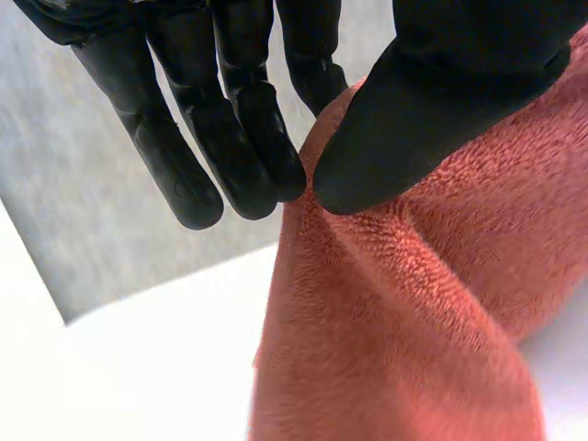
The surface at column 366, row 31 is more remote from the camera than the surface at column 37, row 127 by 9.7 cm.
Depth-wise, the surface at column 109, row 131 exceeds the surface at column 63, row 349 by 8.6 cm.
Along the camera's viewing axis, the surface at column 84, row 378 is 44.5 cm out.
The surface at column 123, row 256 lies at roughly 68.7 cm from the camera.
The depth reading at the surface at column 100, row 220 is 66.6 cm.
